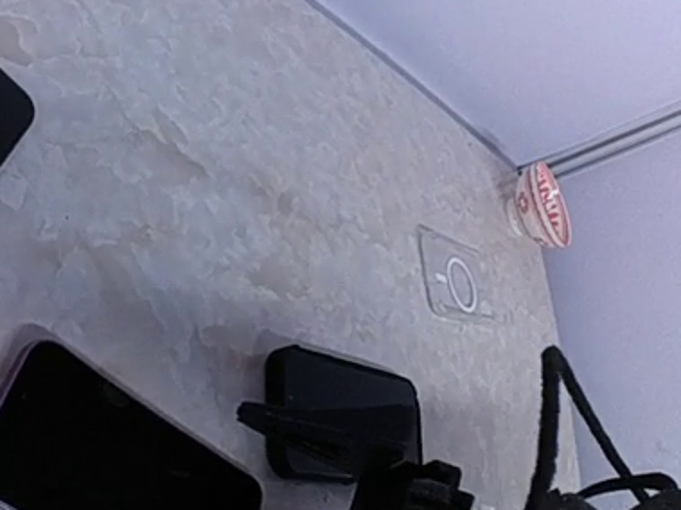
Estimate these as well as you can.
1. Pixel x=238, y=360 — depth? Reply in plain English.
In camera coordinates, pixel x=238, y=360 has a depth of 33 cm.
2. Check whether the distance from the camera to pixel x=478, y=191 exceeds 200 cm.
No
3. Between pixel x=315, y=503 and pixel x=417, y=275, what's the distance? Reply in plain English.
The actual distance between pixel x=315, y=503 and pixel x=417, y=275 is close to 24 cm.
4. Order pixel x=507, y=431 and pixel x=315, y=503 by distance to the camera: which is closest? Reply in plain English.
In the comparison between pixel x=507, y=431 and pixel x=315, y=503, the closer to the camera is pixel x=315, y=503.
5. how far is it pixel x=610, y=52 to pixel x=238, y=360
Reply in plain English.
The distance separating pixel x=610, y=52 and pixel x=238, y=360 is roughly 63 cm.
6. Given pixel x=610, y=52 and pixel x=417, y=275, return the one farther from the camera. Reply in plain English.
Of pixel x=610, y=52 and pixel x=417, y=275, the camera is farther from pixel x=610, y=52.
7. Report the depth value at pixel x=575, y=228. Reply in plain English.
The camera sees pixel x=575, y=228 at a depth of 94 cm.
